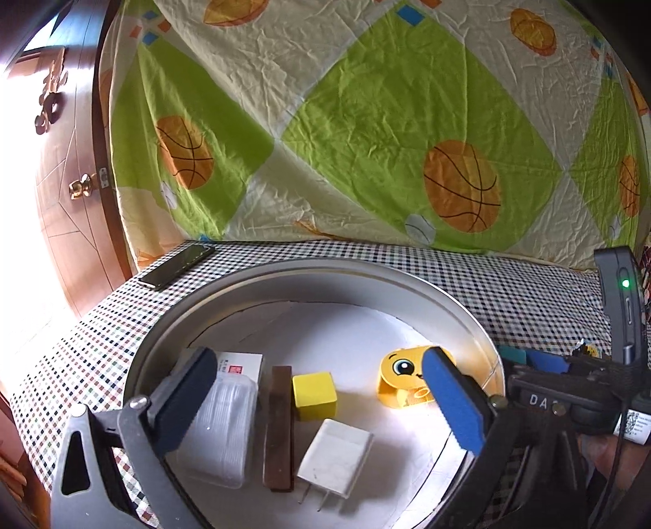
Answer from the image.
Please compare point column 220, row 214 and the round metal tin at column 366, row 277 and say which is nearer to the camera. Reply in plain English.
Between point column 220, row 214 and the round metal tin at column 366, row 277, the one more in the foreground is the round metal tin at column 366, row 277.
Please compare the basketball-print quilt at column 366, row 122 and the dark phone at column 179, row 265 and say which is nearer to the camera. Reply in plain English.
Between the basketball-print quilt at column 366, row 122 and the dark phone at column 179, row 265, the one more in the foreground is the basketball-print quilt.
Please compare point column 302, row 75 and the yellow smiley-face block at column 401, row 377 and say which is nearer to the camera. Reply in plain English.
Between point column 302, row 75 and the yellow smiley-face block at column 401, row 377, the one more in the foreground is the yellow smiley-face block at column 401, row 377.
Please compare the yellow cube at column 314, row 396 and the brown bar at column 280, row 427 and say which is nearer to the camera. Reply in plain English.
Between the yellow cube at column 314, row 396 and the brown bar at column 280, row 427, the one more in the foreground is the brown bar.
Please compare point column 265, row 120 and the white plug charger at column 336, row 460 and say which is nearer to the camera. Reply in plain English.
Between point column 265, row 120 and the white plug charger at column 336, row 460, the one more in the foreground is the white plug charger at column 336, row 460.
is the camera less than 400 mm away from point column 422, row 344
Yep
